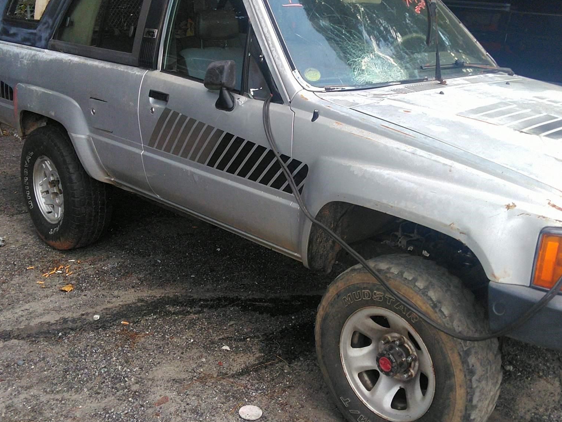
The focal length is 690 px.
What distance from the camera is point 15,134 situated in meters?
5.13

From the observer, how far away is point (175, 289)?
14.6 feet

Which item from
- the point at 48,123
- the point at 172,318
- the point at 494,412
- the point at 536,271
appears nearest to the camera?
the point at 536,271

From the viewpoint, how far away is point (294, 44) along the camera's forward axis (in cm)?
334

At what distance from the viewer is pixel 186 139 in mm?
3737

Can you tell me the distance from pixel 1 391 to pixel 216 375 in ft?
3.33

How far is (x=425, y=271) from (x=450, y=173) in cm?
41

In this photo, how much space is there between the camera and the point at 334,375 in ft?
10.1

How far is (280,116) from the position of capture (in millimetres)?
3210

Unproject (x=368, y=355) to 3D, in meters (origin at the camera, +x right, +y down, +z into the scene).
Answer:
(0.38, 0.62, 2.98)

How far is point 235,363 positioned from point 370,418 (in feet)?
3.01

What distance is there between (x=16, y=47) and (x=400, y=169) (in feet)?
11.0

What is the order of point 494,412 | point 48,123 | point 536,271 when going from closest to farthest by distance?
point 536,271, point 494,412, point 48,123

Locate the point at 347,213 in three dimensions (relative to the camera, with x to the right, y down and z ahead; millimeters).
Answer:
(299, 10, 3103)

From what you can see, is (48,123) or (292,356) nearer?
(292,356)

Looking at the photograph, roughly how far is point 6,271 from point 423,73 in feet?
9.94

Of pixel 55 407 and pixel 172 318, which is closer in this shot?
pixel 55 407

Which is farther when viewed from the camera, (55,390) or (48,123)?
(48,123)

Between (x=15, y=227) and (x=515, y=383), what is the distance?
3.87 meters

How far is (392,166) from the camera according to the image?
2.75 metres

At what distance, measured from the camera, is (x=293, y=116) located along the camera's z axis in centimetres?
316

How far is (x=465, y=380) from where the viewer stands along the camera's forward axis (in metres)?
2.59

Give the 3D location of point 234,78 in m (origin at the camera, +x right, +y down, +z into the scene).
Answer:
(-0.22, -0.62, 3.27)
